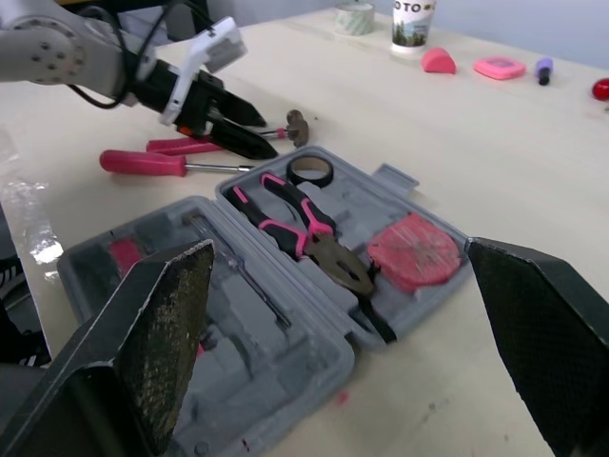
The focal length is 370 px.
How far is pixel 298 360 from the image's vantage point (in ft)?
0.692

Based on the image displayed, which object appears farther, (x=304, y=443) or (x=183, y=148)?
(x=183, y=148)

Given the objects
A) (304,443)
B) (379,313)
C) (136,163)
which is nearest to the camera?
(304,443)

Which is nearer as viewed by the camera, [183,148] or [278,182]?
[278,182]

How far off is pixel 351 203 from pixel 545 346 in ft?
0.837

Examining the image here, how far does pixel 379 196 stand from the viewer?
1.055 feet

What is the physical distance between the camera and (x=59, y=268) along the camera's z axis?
25.8 cm

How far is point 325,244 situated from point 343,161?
4.30 inches

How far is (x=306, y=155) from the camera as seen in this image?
14.33 inches

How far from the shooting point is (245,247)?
10.72 inches

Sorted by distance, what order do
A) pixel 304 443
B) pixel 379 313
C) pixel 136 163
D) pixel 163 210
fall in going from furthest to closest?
pixel 136 163
pixel 163 210
pixel 379 313
pixel 304 443

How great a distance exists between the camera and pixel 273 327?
0.736 feet

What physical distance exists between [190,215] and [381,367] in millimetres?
185

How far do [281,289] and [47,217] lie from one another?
0.762ft

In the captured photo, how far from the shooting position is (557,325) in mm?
65

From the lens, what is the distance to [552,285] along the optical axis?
67mm

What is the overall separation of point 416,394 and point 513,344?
0.147 m

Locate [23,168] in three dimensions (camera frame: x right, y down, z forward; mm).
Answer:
(-292, -61, 383)

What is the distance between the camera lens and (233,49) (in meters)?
0.352

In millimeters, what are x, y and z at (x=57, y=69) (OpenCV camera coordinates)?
(-205, -131, 306)

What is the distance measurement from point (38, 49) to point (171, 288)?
1.052 ft

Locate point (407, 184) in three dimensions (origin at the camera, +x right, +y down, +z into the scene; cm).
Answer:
(8.8, -3.8, 31.9)

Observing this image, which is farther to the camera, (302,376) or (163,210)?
(163,210)
